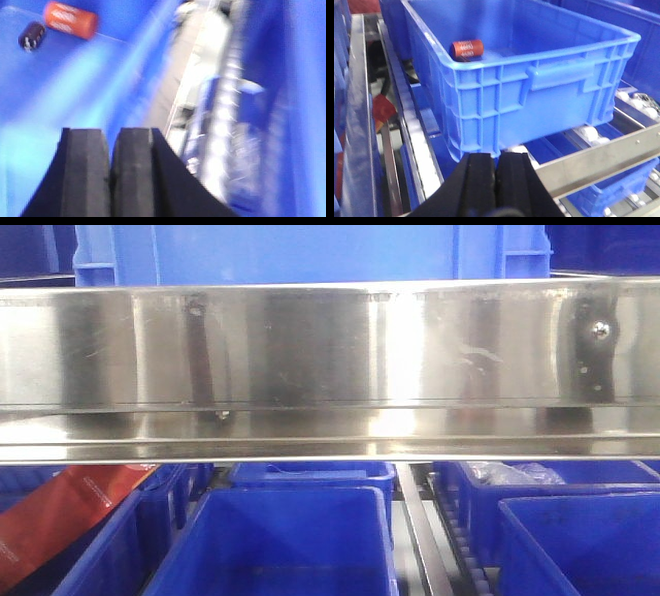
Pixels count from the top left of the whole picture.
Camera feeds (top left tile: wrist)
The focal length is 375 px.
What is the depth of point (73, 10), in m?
0.60
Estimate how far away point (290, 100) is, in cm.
29.7
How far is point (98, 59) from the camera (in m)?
0.57
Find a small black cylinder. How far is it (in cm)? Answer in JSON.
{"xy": [32, 34], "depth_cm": 56.7}
